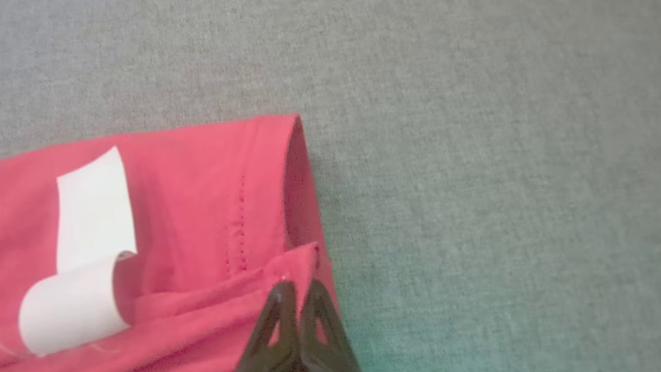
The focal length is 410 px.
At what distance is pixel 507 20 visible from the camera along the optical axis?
19.7 centimetres

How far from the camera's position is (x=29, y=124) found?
173mm

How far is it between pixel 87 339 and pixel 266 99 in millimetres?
117

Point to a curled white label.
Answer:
(86, 261)

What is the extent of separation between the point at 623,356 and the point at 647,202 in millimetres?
58

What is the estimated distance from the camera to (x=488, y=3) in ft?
0.663

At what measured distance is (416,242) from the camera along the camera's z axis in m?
0.148

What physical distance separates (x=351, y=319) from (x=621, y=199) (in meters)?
0.108

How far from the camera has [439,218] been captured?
152mm

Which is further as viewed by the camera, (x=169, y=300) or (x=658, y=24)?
(x=658, y=24)

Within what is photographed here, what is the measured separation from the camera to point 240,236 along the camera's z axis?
11.2cm

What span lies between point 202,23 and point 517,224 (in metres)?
0.161

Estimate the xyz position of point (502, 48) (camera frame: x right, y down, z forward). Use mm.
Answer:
(72, -57, 189)

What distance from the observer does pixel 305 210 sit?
0.463 ft

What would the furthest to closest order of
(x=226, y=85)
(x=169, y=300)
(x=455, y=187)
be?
(x=226, y=85)
(x=455, y=187)
(x=169, y=300)

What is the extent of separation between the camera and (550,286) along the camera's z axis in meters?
0.142

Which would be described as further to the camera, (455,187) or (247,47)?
(247,47)

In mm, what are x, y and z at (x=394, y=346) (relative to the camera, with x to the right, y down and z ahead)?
(22, 54, 132)
